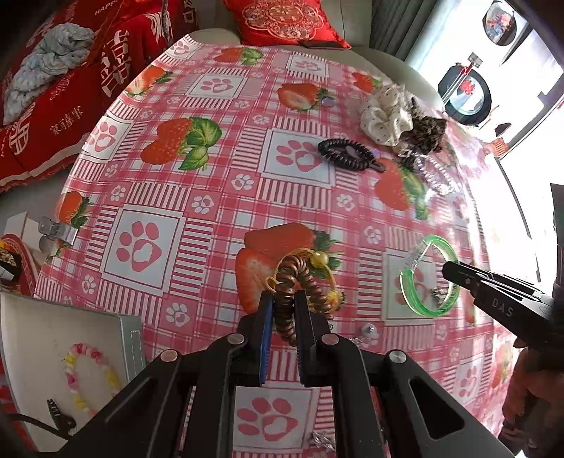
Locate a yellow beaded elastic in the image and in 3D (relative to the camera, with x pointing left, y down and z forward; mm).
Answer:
(319, 259), at (-27, 14, 167)

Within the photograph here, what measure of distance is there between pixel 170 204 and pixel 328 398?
0.695 ft

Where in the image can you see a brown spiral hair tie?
[300, 271]

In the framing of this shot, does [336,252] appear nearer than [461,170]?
Yes

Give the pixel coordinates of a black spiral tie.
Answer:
(344, 153)

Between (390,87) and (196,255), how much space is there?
0.31 meters

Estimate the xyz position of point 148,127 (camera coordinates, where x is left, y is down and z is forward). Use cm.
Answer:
(16.3, -13.6, 19.8)

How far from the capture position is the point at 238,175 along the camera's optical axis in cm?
19.2

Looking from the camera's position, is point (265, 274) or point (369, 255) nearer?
point (265, 274)

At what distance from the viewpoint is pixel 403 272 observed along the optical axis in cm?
17.5

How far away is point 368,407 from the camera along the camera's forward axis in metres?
0.04

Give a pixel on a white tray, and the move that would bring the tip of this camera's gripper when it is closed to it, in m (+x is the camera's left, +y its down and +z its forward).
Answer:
(134,338), offset (0.106, 0.034, -0.015)

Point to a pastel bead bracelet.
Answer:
(88,370)

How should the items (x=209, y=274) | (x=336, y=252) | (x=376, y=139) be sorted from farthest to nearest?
(x=376, y=139) > (x=336, y=252) > (x=209, y=274)

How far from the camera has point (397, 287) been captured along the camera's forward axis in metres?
0.18

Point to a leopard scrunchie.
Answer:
(427,132)

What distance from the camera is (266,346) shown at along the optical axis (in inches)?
2.98

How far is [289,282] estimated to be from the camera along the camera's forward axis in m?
0.13

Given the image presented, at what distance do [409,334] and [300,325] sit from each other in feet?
0.49

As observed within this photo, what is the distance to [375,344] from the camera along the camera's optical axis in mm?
160

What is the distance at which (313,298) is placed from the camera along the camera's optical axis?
0.431 feet

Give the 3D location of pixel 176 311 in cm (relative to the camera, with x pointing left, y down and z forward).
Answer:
(8.2, 5.4, 14.5)

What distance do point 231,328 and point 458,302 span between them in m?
0.25
